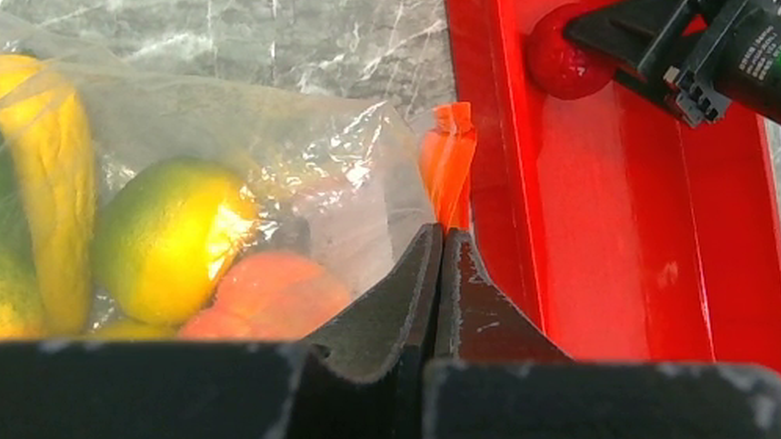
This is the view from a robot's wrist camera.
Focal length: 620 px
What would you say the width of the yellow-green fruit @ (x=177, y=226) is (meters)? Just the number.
0.070
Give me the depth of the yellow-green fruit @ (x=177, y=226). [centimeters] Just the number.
25.1
